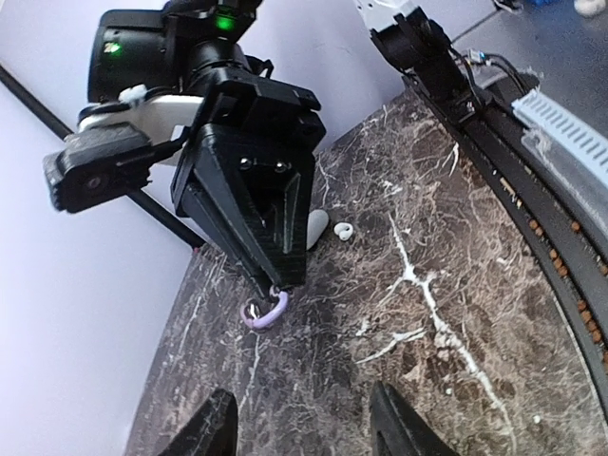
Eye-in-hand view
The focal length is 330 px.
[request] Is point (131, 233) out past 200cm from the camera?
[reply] no
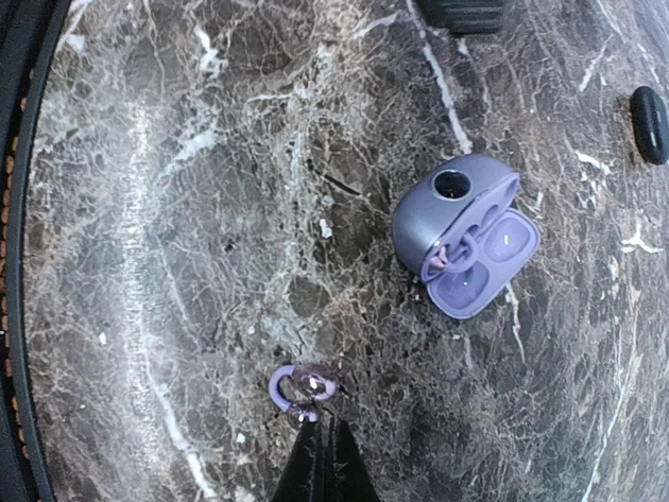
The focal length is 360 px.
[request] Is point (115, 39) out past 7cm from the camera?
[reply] yes
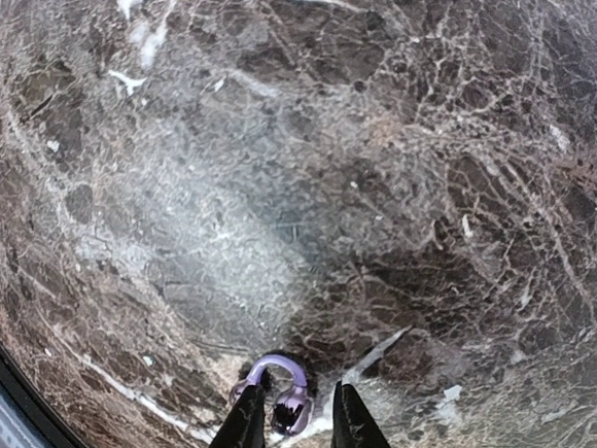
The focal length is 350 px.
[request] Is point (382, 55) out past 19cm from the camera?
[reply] no
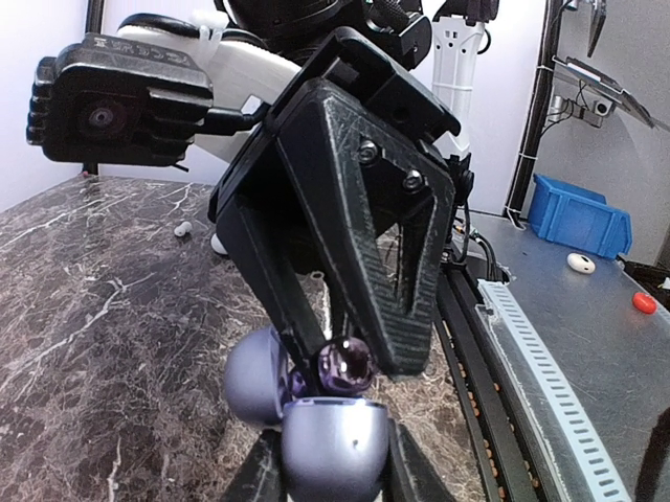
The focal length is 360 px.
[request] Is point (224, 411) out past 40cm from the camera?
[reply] no
